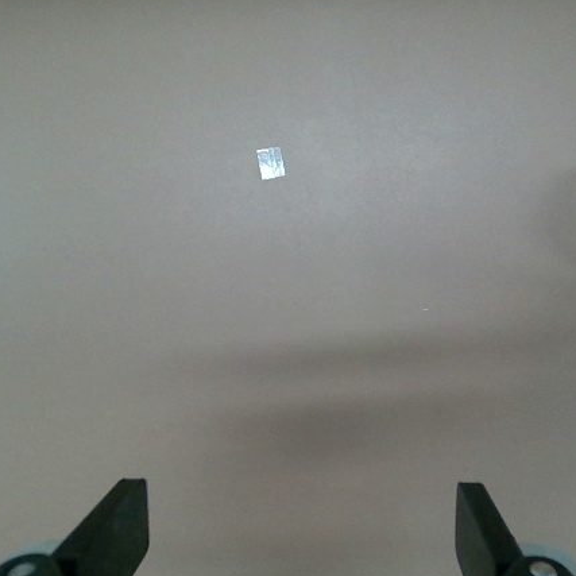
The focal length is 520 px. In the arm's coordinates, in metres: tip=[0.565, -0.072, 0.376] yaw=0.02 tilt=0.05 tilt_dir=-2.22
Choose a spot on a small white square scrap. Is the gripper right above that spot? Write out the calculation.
Small white square scrap: at (271, 166)
Where the gripper would land: (340, 305)
Offset right in the image ~ -0.067 m
Offset up in the image ~ 0.143 m
Image right, in the arm's axes = (cos(yaw), sin(yaw)) = (cos(0.02), sin(0.02)) = (1.000, 0.020)
Image up, in the arm's axes = (-sin(yaw), cos(yaw)) = (-0.020, 1.000)
Move = offset right * image right + offset up * image up = -0.067 * (1.000, 0.020) + 0.143 * (-0.020, 1.000) = (-0.070, 0.142) m
Goal = tip + move = (0.565, -0.072) + (-0.070, 0.142) = (0.495, 0.070) m
Distance to move = sqrt((-0.070)**2 + 0.142**2) = 0.158 m
Lined up (within 0.02 m)? 0.158 >= 0.02, so no
